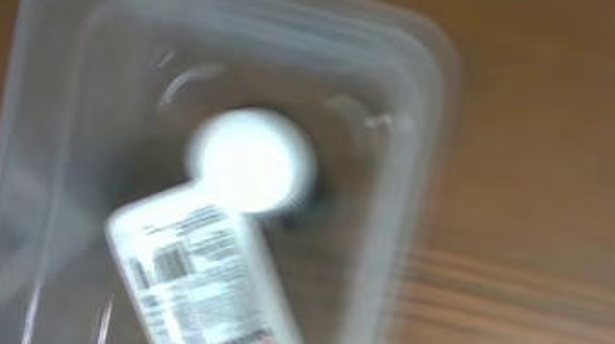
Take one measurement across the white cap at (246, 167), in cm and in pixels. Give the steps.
Actual size ≈ 3.0 cm
Endpoints: (217, 199), (290, 121)
Apparent size = √((290 − 217)² + (199 − 121)²) = 107 px
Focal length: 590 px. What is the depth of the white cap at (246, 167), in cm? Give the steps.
Distance = focal length × actual size / apparent size = 590 × 3.0 / 107 = 16.5 cm
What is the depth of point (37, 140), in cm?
19.0
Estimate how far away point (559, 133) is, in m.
0.280
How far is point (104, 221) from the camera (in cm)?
28.4
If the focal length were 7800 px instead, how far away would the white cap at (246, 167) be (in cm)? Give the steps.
Distance = focal length × actual size / apparent size = 7800 × 3.0 / 107 = 218.7 cm
